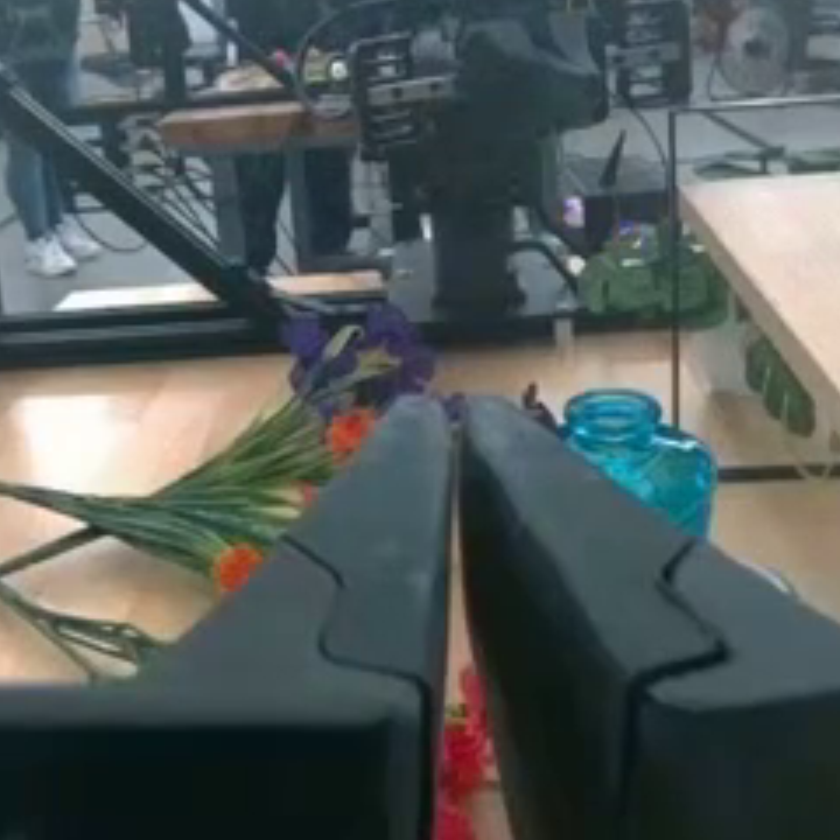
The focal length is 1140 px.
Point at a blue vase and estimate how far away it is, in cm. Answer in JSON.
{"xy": [659, 463], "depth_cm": 38.2}
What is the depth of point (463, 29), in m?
0.58
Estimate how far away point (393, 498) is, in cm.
8.1
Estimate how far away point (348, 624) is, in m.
0.06
